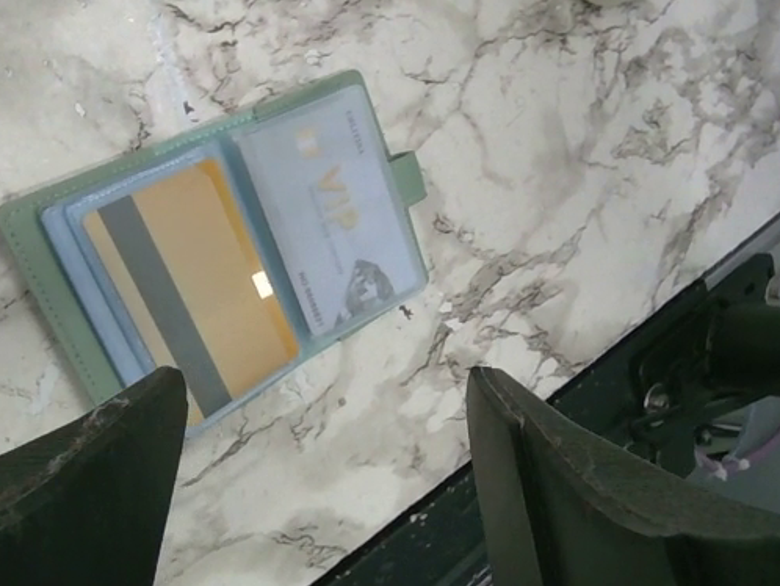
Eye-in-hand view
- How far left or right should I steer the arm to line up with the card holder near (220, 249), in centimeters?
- 4.5 centimeters to the left
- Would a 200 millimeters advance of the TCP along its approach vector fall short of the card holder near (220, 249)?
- No
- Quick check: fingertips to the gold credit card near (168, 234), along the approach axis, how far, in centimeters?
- 8.9 centimeters
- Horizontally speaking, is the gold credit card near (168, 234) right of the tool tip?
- No
